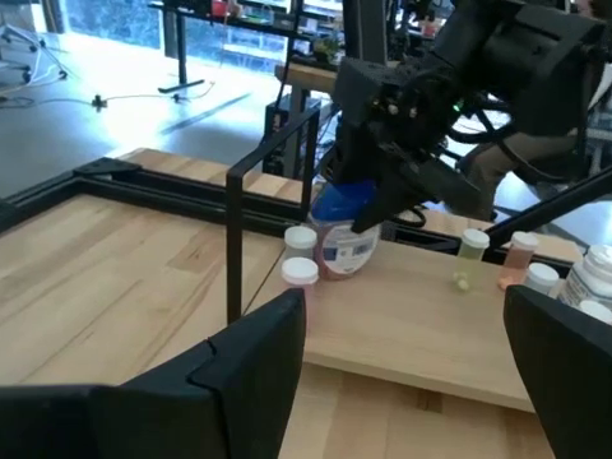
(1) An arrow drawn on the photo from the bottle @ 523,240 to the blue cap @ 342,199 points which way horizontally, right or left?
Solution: left
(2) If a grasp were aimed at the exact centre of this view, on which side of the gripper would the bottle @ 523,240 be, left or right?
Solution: right
